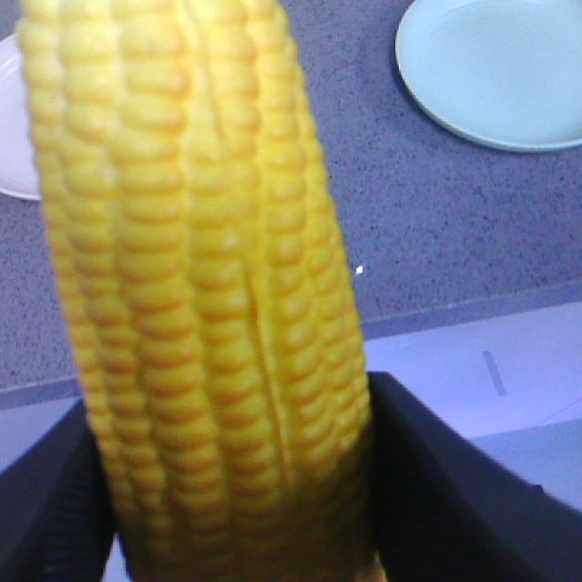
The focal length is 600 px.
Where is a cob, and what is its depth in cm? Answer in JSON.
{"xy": [194, 235], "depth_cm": 8.1}
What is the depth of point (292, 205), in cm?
8.6
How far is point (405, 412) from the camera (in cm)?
9.5
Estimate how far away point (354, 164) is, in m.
0.479
